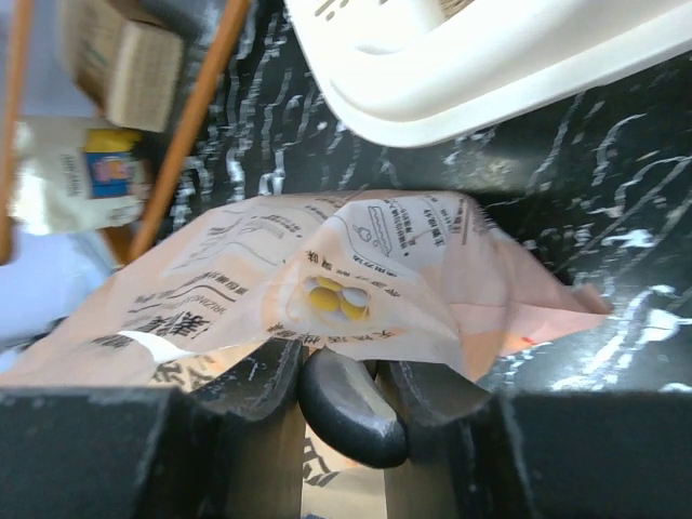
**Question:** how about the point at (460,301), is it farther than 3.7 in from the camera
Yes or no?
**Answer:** yes

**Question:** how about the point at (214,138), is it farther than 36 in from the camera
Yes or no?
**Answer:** no

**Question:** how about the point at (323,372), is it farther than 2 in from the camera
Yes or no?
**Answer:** yes

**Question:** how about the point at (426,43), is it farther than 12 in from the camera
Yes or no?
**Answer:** no

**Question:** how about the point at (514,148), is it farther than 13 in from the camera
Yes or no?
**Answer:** no

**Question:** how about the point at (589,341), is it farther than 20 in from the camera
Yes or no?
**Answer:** no

